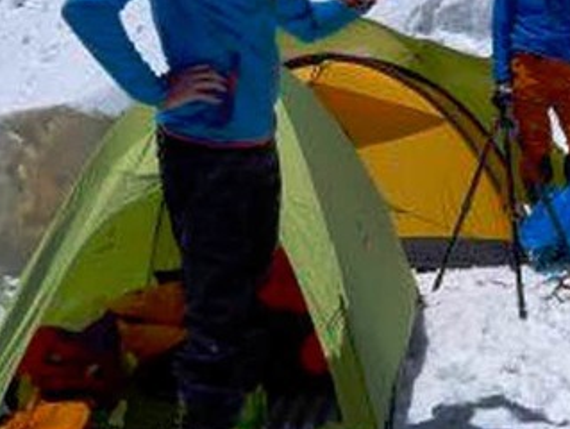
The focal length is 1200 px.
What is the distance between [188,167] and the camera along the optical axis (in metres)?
3.71

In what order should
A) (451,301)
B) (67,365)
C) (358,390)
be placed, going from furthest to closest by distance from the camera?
(451,301) → (67,365) → (358,390)

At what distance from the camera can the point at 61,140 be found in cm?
708

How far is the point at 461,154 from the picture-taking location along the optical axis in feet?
25.3

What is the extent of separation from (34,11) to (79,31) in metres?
41.6

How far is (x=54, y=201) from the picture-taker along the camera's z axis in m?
7.03

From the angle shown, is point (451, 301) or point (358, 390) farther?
point (451, 301)

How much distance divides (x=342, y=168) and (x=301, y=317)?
29.8 inches

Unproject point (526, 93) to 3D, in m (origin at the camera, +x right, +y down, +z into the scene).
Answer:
(1.48, -0.74, 7.26)

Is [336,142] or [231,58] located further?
[336,142]

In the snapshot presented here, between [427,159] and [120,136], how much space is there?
2.56 m

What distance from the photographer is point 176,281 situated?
19.3 ft

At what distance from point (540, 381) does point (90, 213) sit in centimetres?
206

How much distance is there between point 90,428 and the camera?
5029 millimetres

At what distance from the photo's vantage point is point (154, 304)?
5.78m

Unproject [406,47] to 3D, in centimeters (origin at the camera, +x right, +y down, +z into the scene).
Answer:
(79, -109, 782)

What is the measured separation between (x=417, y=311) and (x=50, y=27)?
120 feet

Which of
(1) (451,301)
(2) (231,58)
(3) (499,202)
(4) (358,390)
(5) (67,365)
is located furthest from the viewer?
(3) (499,202)

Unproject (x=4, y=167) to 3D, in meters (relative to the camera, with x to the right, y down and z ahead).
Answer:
(-1.52, -0.26, 6.74)

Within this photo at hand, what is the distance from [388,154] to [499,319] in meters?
1.89

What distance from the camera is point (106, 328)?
547 centimetres

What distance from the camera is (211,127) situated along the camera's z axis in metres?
3.68

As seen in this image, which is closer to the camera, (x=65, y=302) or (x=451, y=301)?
(x=65, y=302)
